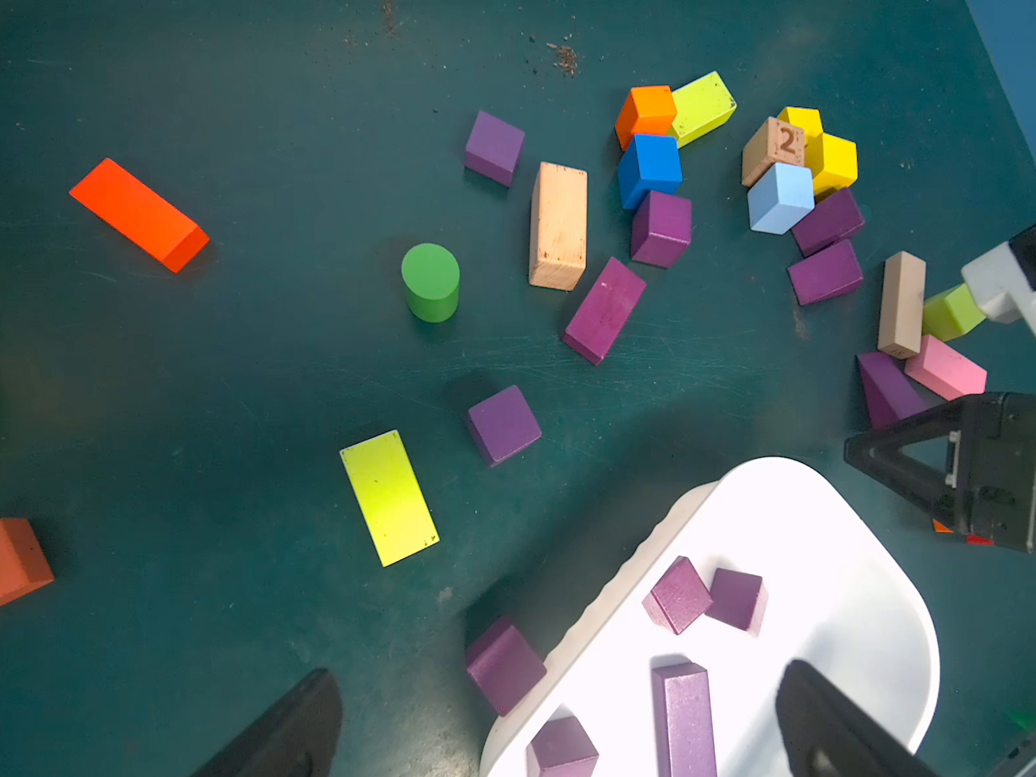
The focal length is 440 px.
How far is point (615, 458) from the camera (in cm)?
27.1
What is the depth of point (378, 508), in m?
0.22
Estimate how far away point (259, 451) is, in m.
0.22
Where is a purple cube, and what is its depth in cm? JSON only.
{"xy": [494, 148], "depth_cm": 26.2}
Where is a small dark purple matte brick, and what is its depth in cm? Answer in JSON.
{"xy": [507, 670], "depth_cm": 21.2}
